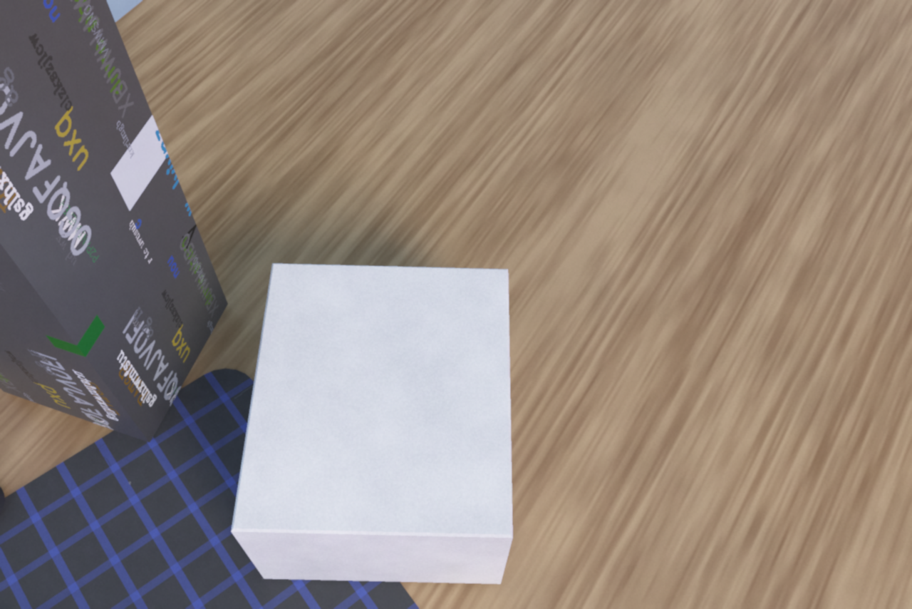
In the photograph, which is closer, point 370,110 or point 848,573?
point 848,573

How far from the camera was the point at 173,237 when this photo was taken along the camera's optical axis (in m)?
0.327

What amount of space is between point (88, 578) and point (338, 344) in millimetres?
135

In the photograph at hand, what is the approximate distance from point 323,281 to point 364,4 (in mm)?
242

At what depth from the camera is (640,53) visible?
19.12 inches

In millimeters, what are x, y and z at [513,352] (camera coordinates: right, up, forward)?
(26, -22, 385)

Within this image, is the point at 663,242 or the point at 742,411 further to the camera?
the point at 663,242

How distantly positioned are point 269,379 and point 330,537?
61mm

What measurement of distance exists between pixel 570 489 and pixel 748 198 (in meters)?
0.182

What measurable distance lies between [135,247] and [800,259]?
0.300 meters

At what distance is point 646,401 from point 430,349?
11.4cm

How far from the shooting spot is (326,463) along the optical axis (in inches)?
11.39

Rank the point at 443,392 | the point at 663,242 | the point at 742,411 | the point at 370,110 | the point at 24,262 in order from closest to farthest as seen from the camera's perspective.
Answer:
the point at 24,262
the point at 443,392
the point at 742,411
the point at 663,242
the point at 370,110

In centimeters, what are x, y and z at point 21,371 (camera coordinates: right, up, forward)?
(-16.9, -2.6, 33.4)

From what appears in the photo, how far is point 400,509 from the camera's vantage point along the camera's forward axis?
282 millimetres

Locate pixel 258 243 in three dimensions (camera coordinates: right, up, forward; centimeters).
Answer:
(-9.5, 2.9, 41.3)

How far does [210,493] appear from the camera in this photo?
0.349 m

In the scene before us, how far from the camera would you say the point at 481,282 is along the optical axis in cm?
32.8

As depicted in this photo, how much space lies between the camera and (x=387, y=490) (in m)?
0.285

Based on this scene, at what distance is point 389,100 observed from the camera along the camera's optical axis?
1.521 ft

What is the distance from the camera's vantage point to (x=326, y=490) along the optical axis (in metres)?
0.285

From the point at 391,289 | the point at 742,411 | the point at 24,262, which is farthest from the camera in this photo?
the point at 742,411
